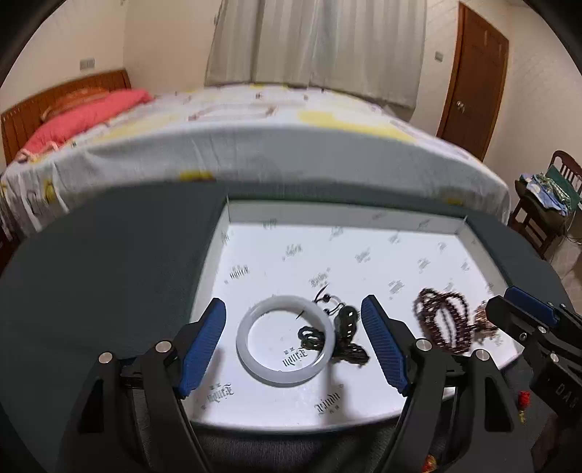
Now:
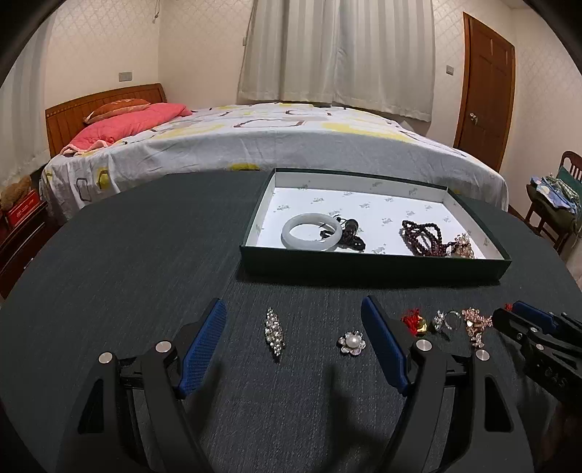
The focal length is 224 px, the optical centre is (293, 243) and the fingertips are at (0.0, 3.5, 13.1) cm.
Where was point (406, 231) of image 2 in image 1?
[423, 307]
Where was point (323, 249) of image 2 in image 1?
[308, 378]
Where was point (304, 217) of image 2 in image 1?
[273, 304]
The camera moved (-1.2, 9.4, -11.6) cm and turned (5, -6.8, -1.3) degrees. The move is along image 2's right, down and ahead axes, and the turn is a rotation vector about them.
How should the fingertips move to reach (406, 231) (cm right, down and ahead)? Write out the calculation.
Match in image 1: (423, 307)
Lens distortion: too large to triangulate
Depth by eye ~ 26.6 cm
Right of the camera ~ 14.7 cm
Down from the camera ~ -1.6 cm
From the fingertips = (right, down, depth) - fingertips = (14.7, -1.6, 26.6) - (0.0, 3.5, 13.1) = (14.7, -5.1, 13.5) cm
Between the fingers? no
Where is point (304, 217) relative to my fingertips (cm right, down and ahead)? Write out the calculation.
Match in image 1: (273, 304)
Lens distortion: small
With the camera's turn undone = (273, 304) rotated by (-5, 6.8, 1.3) degrees = (298, 325)
Parallax in y = 325 - 217 = 108 px
Pixels from centre = 325 - 243 = 82 px
Depth = (focal length * move down - pixels from centre * move ahead) / parallax = (224 * 9.4 - 82 * (-11.6)) / 108 = (2105.6 - (-951.2)) / 108 = 3056.8 / 108 = 28.3 cm
Right of the camera = (x - centre x) * depth / focal length = (304 - 293) * 28.3 / 224 = 1.4 cm
Down from the camera = (y - centre y) * depth / focal length = (217 - 243) * 28.3 / 224 = -3.3 cm
From the fingertips = (right, down, depth) - fingertips = (1.4, -3.3, 28.3) - (0.0, 3.5, 13.1) = (1.4, -6.8, 15.2) cm
Between the fingers? no
